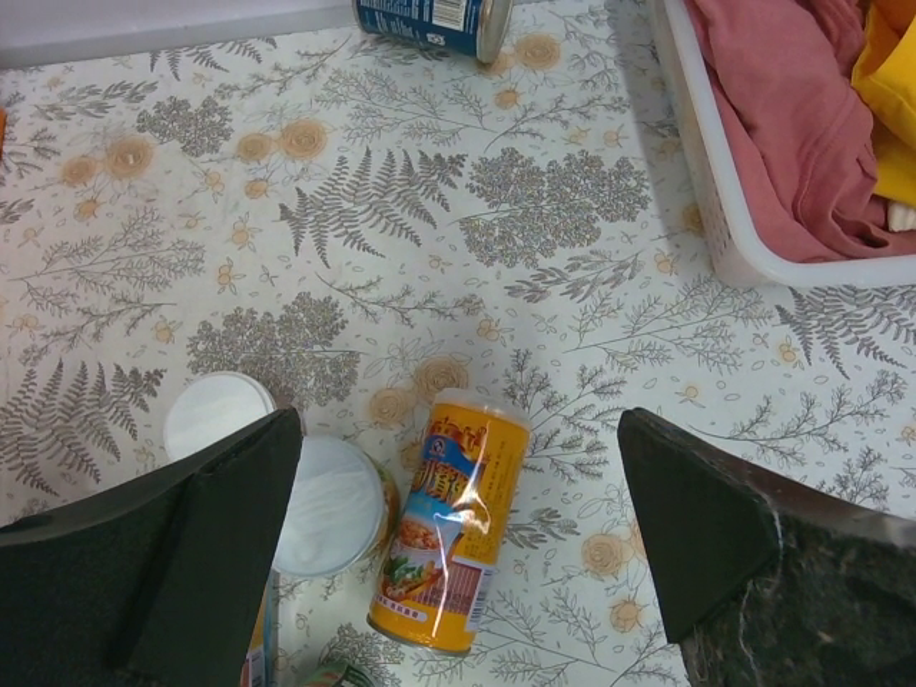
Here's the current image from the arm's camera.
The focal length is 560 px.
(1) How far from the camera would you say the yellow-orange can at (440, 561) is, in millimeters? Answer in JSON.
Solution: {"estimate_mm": 312}
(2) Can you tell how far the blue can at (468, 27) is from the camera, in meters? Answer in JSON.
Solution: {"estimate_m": 0.425}
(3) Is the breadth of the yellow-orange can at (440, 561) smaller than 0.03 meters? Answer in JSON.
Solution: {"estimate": false}
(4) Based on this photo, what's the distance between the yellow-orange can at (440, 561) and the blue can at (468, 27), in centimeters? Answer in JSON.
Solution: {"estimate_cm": 38.2}
